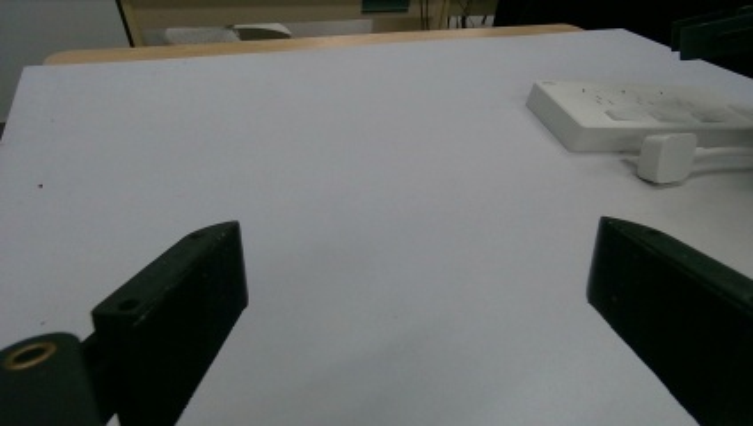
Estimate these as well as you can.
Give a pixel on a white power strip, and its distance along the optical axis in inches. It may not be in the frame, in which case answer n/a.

(640, 110), 13 inches

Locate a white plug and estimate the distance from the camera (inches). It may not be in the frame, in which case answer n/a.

(668, 157), 11 inches

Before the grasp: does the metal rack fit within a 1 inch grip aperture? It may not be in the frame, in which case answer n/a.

n/a

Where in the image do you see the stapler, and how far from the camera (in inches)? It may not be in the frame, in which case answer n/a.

n/a

